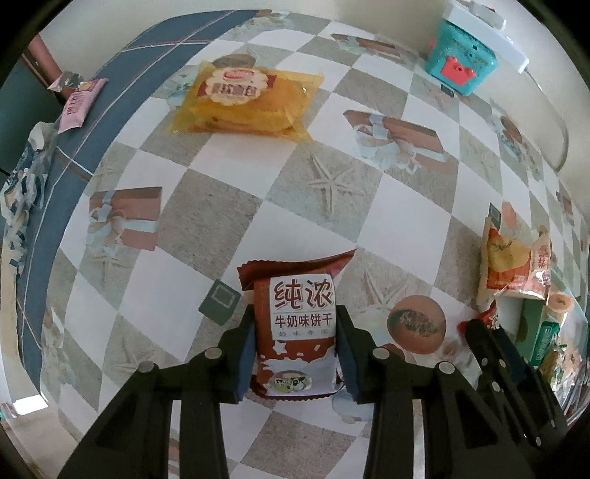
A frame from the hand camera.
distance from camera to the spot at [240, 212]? 14.4 cm.
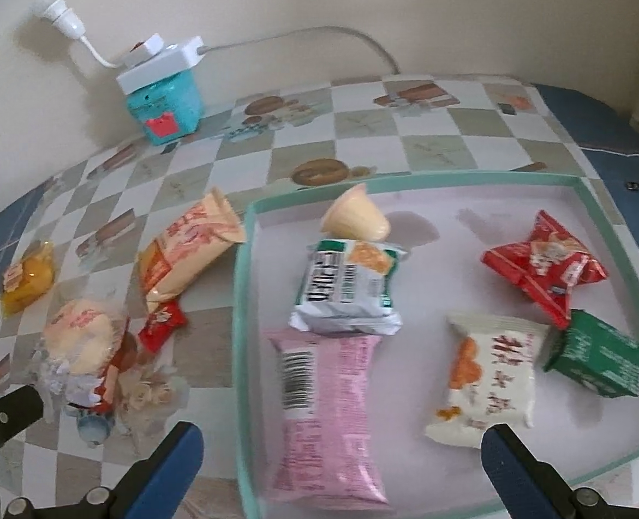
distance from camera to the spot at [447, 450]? 16.1 cm.
